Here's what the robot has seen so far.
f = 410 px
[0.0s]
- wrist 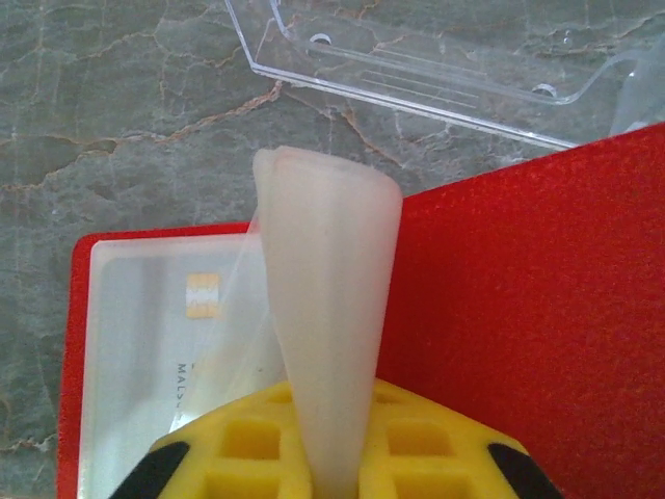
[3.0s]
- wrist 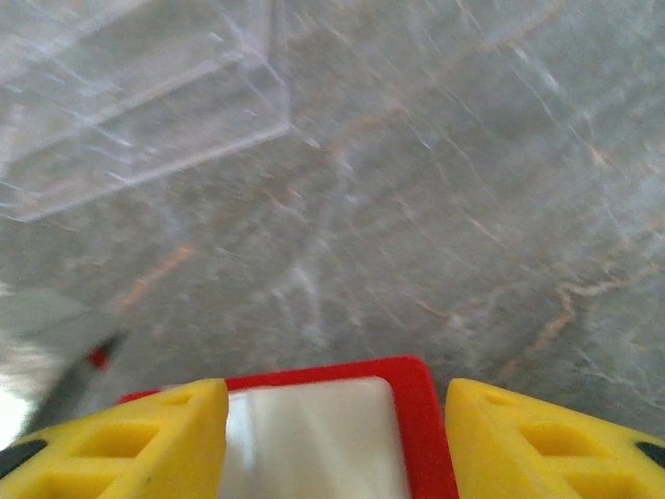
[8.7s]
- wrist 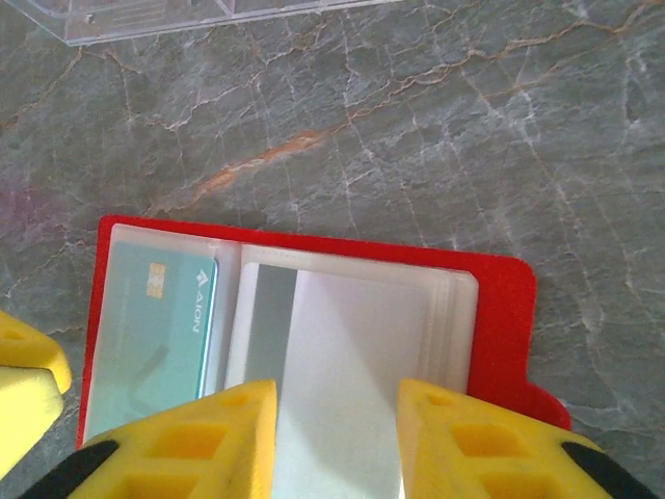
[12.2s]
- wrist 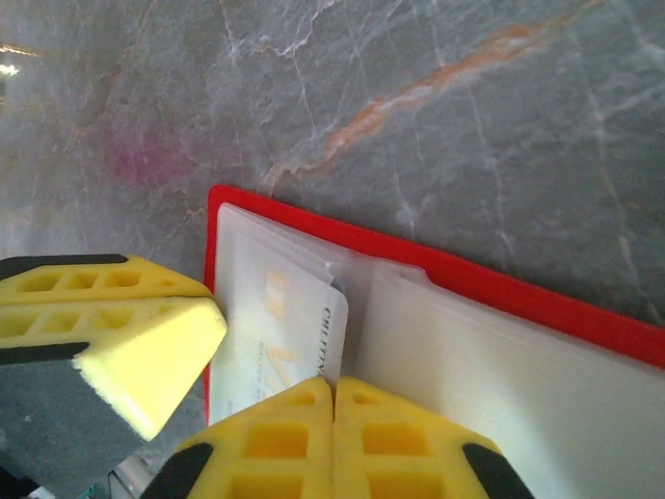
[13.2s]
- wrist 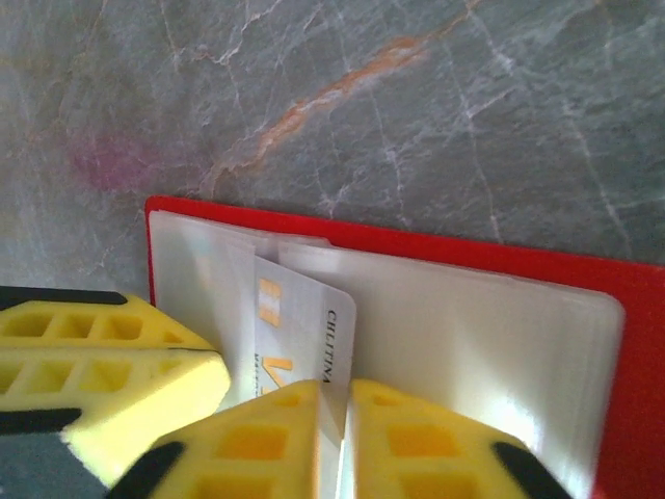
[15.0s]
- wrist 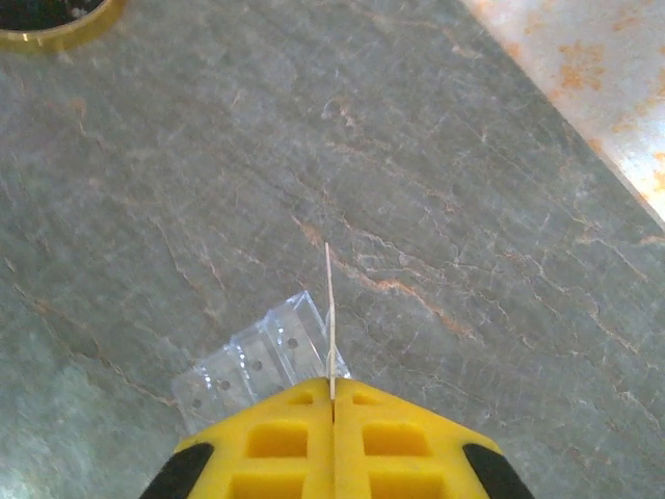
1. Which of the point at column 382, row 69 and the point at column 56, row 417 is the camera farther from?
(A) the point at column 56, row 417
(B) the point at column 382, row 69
B
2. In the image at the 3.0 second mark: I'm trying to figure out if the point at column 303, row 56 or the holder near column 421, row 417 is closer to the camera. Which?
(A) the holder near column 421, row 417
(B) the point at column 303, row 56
A
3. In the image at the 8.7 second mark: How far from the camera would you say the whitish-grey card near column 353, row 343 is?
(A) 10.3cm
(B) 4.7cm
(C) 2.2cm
A
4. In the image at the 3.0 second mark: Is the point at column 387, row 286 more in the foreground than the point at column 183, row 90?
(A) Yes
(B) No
A
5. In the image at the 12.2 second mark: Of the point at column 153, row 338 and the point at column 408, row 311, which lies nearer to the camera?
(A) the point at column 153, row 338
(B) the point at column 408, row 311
B
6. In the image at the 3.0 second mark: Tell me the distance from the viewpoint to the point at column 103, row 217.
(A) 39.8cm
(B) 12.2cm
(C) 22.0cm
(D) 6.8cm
C
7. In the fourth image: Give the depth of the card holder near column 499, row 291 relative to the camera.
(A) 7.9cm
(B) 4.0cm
A
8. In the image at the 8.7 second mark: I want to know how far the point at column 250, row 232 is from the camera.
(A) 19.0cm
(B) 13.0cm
B
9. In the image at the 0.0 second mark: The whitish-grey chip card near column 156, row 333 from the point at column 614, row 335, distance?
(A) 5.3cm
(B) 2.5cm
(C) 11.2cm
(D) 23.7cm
C
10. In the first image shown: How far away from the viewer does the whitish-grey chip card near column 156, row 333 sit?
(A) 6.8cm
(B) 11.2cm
B
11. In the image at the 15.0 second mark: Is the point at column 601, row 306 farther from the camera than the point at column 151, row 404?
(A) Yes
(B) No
A
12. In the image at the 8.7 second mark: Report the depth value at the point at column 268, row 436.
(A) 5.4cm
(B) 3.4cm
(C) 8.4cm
C
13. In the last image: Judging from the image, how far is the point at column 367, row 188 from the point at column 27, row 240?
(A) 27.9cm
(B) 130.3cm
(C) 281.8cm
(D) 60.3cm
A
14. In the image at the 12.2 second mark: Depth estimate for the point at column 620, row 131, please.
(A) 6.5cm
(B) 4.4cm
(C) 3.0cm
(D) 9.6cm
A
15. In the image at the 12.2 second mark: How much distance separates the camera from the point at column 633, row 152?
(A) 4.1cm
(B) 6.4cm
B
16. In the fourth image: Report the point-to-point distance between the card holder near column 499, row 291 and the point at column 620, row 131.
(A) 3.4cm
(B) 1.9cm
A
